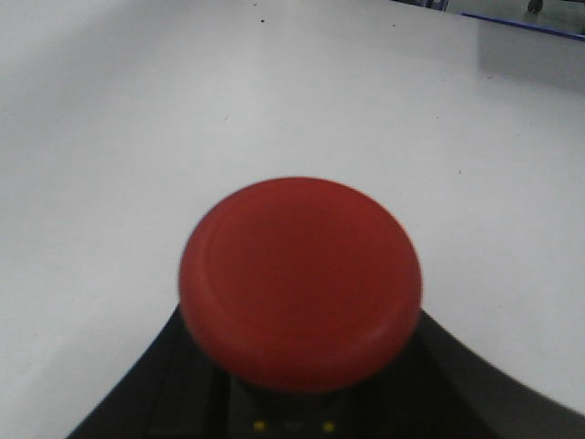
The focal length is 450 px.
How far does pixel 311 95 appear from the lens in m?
0.249

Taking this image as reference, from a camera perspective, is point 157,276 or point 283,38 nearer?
point 157,276

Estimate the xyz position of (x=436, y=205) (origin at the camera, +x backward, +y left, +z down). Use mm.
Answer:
(-201, -63, -6)

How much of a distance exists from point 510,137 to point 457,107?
3.1 centimetres

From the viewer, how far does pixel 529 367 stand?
0.527 ft

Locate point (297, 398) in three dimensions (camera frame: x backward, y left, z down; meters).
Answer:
(-0.071, -0.001, 0.028)

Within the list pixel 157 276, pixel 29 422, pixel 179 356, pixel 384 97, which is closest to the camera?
pixel 179 356

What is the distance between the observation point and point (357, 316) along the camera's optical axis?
0.218ft

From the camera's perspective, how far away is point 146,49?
260 mm

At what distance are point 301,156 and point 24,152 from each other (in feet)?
0.406

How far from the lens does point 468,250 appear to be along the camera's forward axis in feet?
0.617

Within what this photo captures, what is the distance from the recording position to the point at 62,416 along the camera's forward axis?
14.1cm

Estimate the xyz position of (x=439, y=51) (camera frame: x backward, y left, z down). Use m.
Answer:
(-0.280, -0.091, -0.104)

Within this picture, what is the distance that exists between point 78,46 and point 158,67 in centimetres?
5.1

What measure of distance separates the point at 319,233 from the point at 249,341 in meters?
0.023

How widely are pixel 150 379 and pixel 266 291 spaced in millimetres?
30

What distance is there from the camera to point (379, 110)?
0.244 meters

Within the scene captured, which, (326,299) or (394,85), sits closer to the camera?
(326,299)

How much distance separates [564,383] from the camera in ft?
0.520

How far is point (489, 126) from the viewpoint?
0.239 meters

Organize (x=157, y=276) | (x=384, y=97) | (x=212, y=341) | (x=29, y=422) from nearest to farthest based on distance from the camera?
(x=212, y=341) < (x=29, y=422) < (x=157, y=276) < (x=384, y=97)
